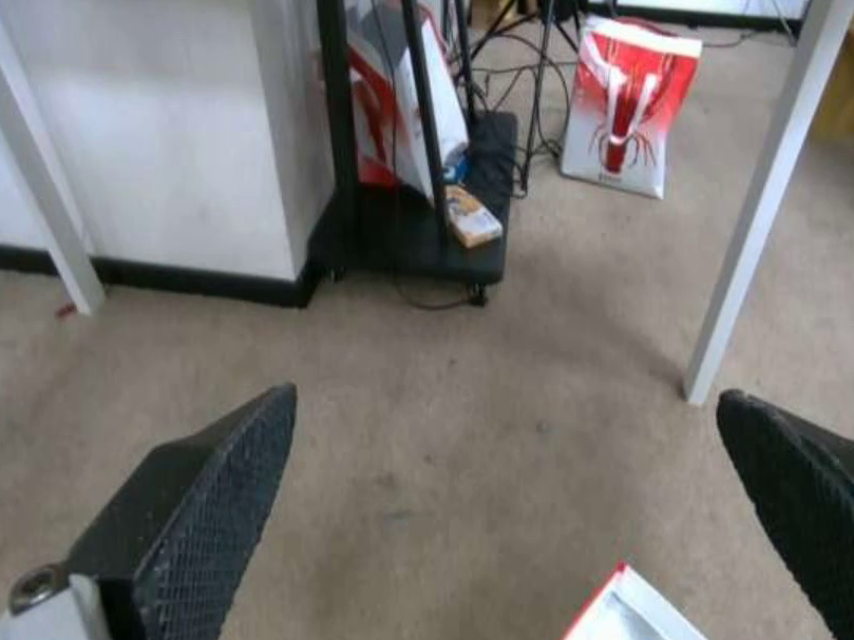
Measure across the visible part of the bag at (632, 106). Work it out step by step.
True size ~ 26.3 cm
Endpoints: (573, 92), (675, 117)
Size in pixels = sqrt((675 - 573)**2 + (117 - 92)**2) = 105 px
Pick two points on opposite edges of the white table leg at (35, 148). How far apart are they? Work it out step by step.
True size ~ 7.6 cm
Endpoints: (12, 158), (51, 142)
Size in pixels = sqrt((51 - 12)**2 + (158 - 142)**2) = 42 px
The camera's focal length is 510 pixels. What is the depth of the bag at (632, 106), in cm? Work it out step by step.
Depth = focal length * true size / size in pixels = 510 * 26.3 / 105 = 127.7 cm
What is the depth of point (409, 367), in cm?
97.5
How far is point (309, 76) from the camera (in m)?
1.016
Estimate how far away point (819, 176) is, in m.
1.538
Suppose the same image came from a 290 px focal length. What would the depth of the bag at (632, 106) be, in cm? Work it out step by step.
Depth = focal length * true size / size in pixels = 290 * 26.3 / 105 = 72.6 cm
